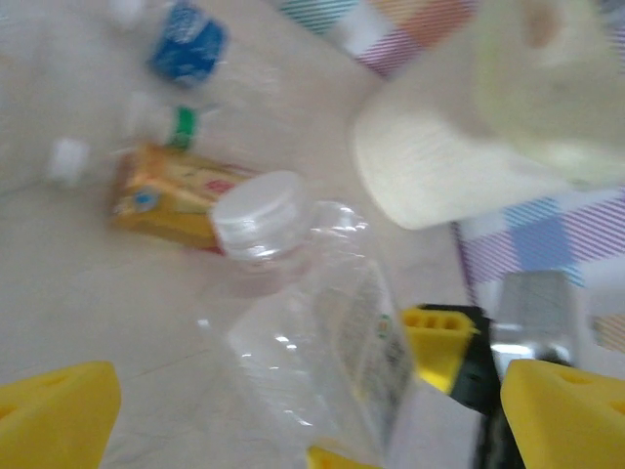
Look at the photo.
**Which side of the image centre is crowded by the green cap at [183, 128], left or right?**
left

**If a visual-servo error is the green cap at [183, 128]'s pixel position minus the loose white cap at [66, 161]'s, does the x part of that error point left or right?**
right

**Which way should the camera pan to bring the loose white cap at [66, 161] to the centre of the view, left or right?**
left

